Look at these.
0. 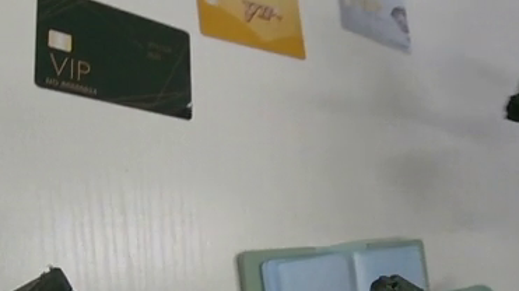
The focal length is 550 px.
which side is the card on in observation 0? Left.
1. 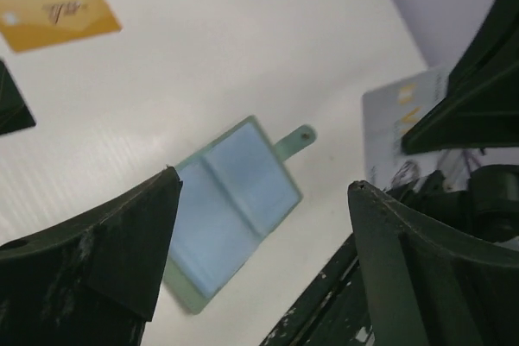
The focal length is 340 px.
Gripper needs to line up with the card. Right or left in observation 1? Left.
